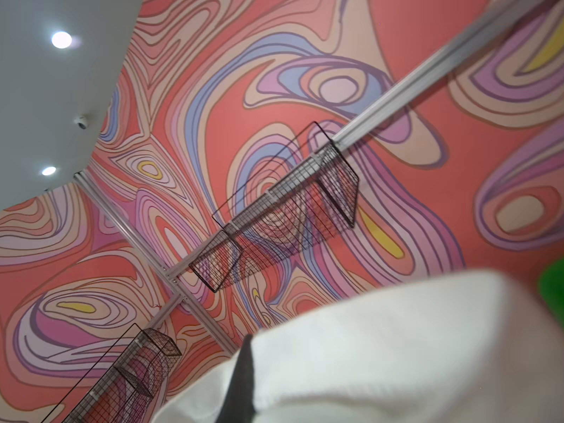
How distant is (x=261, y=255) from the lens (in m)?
0.701

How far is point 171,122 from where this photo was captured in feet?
2.009

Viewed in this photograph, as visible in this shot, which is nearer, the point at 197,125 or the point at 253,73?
the point at 253,73

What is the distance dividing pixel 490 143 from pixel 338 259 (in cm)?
34.6

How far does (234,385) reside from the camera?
0.065 meters

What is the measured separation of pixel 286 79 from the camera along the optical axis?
469mm

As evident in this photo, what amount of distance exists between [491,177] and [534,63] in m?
0.150

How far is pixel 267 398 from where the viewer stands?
0.066 metres

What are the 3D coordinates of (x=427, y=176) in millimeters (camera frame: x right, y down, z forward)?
(257, -59, 459)

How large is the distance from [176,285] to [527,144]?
1.004 m

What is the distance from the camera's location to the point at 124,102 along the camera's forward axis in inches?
25.10

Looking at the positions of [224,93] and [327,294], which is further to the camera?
[327,294]

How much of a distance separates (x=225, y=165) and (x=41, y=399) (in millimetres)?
742

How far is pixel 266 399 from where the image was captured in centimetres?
6.5

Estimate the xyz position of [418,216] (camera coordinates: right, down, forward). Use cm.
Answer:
(26.2, 1.0, 49.6)

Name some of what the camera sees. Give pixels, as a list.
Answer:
- cloth (388,330)

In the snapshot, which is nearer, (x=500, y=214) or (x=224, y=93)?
(x=500, y=214)

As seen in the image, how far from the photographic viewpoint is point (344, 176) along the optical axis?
0.511 meters
